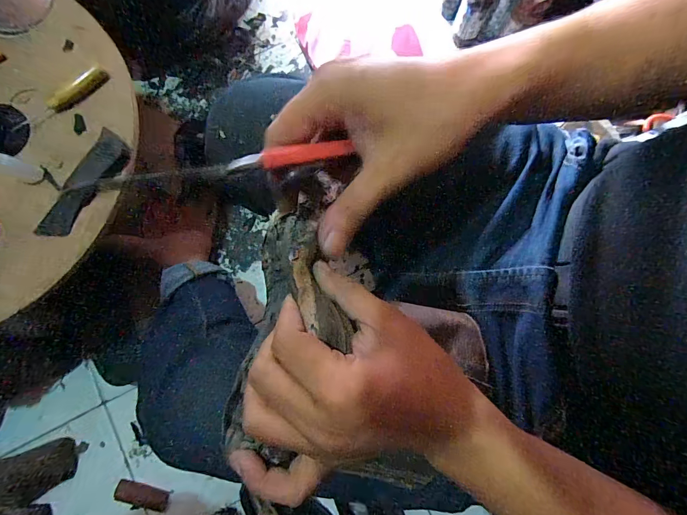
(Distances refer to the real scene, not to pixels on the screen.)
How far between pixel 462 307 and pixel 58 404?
852mm

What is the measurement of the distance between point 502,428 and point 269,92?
85.0 centimetres

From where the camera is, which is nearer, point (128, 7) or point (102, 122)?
point (102, 122)

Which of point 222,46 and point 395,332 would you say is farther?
point 222,46

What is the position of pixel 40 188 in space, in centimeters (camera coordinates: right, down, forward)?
(-38.5, -8.8, 43.2)

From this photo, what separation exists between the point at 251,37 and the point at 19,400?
0.952m

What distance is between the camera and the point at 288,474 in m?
0.192

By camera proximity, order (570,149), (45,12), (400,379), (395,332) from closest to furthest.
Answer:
(400,379) → (395,332) → (570,149) → (45,12)

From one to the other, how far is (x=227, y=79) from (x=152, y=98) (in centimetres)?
17.9

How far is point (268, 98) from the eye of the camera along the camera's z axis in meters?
0.830

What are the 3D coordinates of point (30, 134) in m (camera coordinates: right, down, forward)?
(-0.407, -0.161, 0.441)

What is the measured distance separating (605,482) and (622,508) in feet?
0.051

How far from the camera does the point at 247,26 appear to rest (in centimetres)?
82.7

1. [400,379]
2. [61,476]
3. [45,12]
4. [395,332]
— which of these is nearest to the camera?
[400,379]

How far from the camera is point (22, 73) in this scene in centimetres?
45.0

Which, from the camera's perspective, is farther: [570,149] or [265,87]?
[265,87]

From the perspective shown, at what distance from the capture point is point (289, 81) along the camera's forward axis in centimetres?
82.6

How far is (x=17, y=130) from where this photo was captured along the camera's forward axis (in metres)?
0.437

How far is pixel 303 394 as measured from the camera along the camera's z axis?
17.9cm

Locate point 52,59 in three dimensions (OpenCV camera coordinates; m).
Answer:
(-0.395, -0.268, 0.460)

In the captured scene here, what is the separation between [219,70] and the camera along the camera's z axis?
2.631 feet

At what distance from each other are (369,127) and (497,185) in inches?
8.14

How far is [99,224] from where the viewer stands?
450 mm
